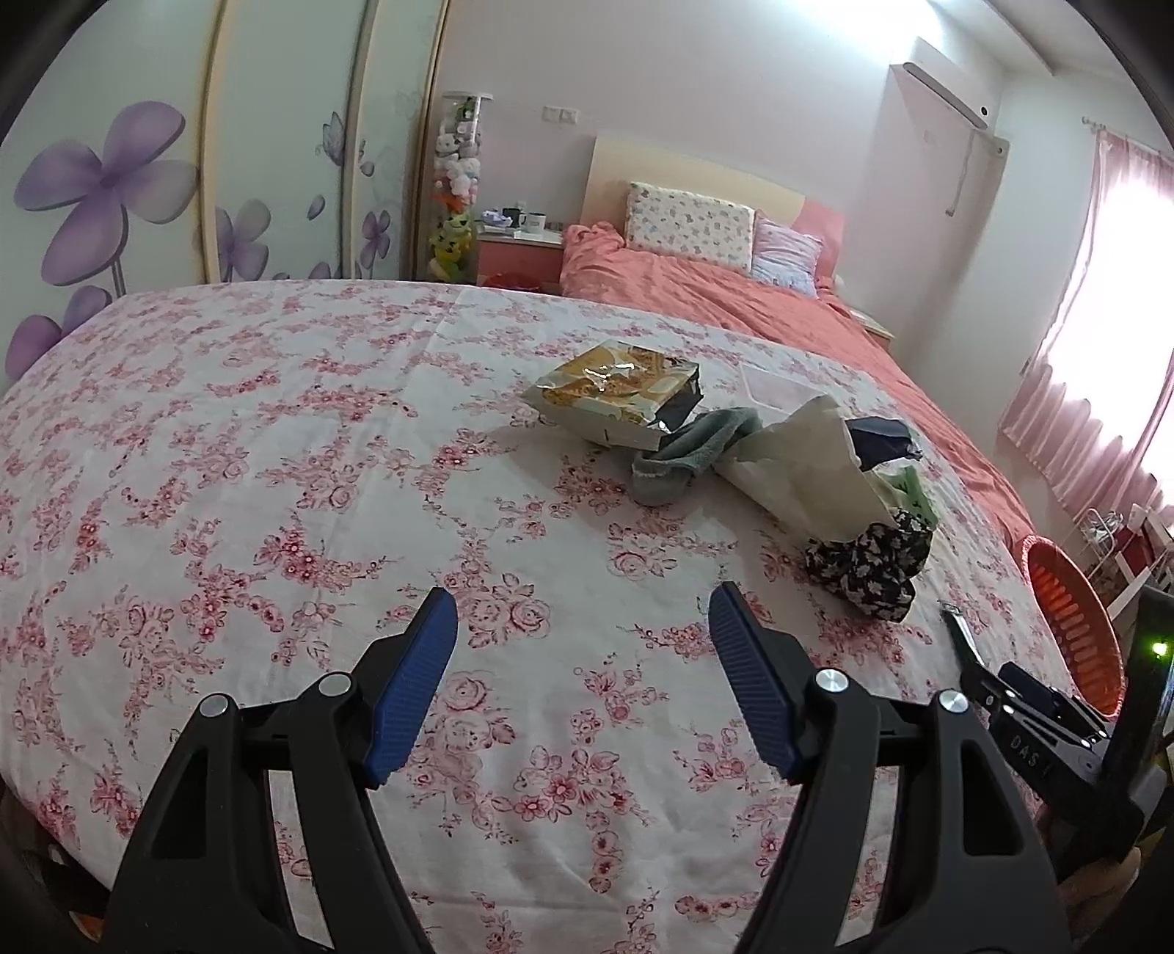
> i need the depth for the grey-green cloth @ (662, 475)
Roughly 24.2 centimetres.
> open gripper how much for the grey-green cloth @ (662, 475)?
Roughly 2.8 centimetres.
